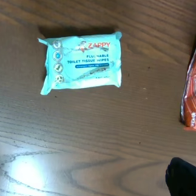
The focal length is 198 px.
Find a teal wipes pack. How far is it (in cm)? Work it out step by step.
Pixel: (81, 61)
Endpoints: (45, 66), (120, 59)
Span in pixels = sqrt((120 - 45)**2 + (66 - 59)**2) = 75 px
True span ~ 11.0 cm
Distance = focal length * true span / span in pixels = 198 * 11.0 / 75 = 29.0 cm
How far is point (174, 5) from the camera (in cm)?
32.0
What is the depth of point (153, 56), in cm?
32.8
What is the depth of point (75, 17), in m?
0.291
